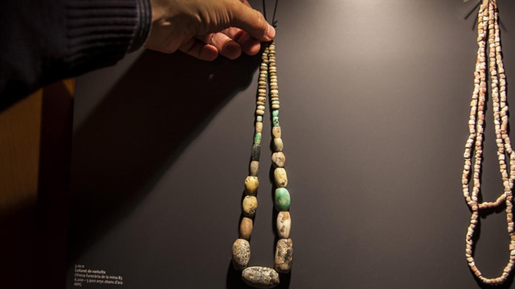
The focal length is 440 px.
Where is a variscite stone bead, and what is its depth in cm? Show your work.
Pixel: (283, 255)
Edges: (283, 272), (285, 238)
Apparent size = √((285 - 283)² + (272 - 238)²) = 34 px
Real size ≈ 4.0 cm
Depth = focal length × real size / apparent size = 440 × 4.0 / 34 = 51.8 cm
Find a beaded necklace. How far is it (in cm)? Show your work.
Pixel: (252, 184)
Edges: (261, 287), (271, 43)
Apparent size = √((271 - 261)² + (287 - 43)²) = 244 px
Real size ≈ 29.9 cm
Depth = focal length × real size / apparent size = 440 × 29.9 / 244 = 53.9 cm
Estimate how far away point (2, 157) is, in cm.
57.8
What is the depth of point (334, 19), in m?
0.557
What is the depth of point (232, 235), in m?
0.554
